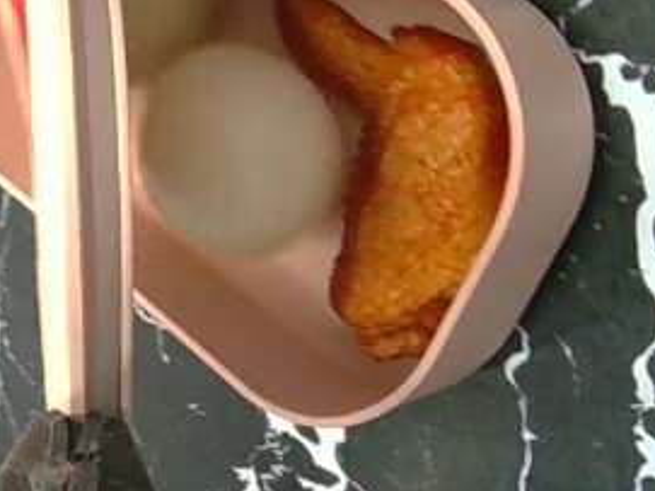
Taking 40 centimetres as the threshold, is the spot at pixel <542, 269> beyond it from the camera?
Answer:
Nope.
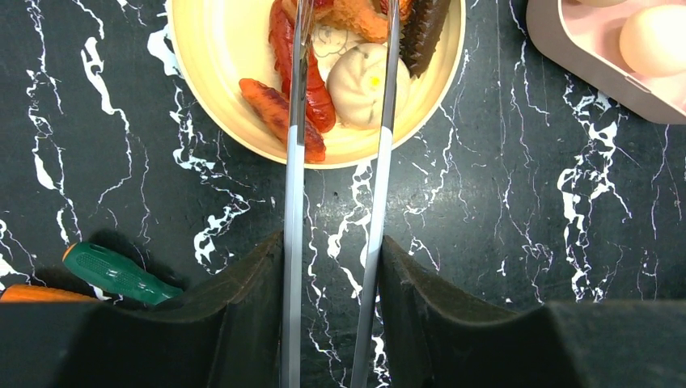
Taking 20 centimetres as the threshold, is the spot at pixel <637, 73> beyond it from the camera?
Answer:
Yep.
